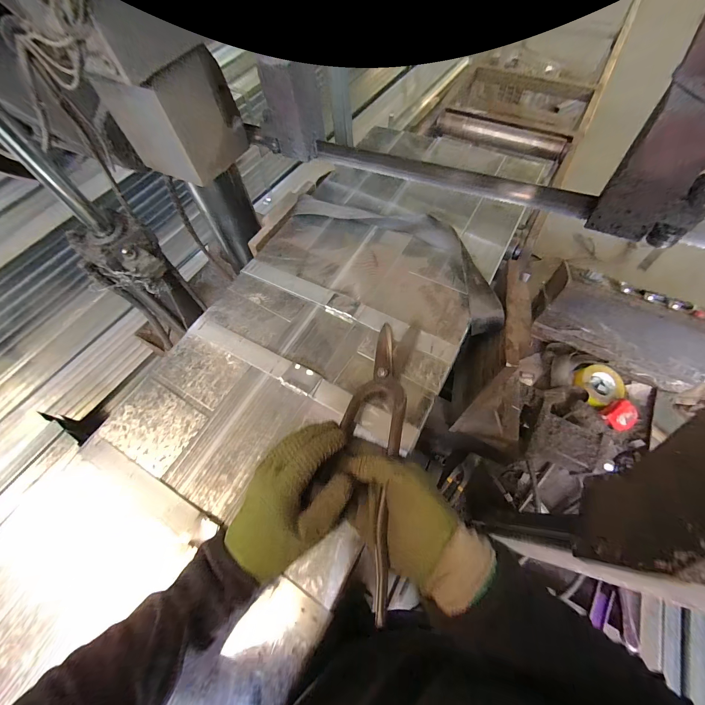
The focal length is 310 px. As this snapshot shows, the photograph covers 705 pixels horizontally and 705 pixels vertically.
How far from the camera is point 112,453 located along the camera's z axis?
0.414 meters

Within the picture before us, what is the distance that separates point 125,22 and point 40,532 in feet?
2.117

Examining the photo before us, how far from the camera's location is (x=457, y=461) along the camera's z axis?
87.4 centimetres

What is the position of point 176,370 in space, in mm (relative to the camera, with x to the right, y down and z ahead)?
(-273, 28, 473)

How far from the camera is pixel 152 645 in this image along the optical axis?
0.822 feet

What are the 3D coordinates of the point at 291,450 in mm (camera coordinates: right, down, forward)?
(-67, 108, 337)

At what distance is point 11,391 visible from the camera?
4.368 feet

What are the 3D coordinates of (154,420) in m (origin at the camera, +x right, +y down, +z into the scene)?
(-0.282, 0.097, 0.434)

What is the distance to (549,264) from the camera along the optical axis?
5.294 feet

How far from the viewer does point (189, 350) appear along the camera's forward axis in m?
0.484

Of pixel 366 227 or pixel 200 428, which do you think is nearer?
pixel 200 428

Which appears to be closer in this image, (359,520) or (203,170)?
(359,520)

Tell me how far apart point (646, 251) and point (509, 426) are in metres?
1.792

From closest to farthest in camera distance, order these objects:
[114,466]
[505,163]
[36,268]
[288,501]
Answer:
1. [288,501]
2. [114,466]
3. [505,163]
4. [36,268]

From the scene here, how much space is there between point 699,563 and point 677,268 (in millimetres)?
2143

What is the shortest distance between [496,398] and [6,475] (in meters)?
1.651

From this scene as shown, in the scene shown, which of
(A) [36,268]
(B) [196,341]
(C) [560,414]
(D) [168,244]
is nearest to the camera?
(B) [196,341]

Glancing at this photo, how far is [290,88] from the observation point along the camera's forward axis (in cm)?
52.2

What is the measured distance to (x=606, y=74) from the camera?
1.499m

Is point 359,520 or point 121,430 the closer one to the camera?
point 359,520

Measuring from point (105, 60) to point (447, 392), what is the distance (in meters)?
0.889

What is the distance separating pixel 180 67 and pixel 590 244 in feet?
6.857

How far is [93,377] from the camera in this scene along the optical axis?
145.7 centimetres
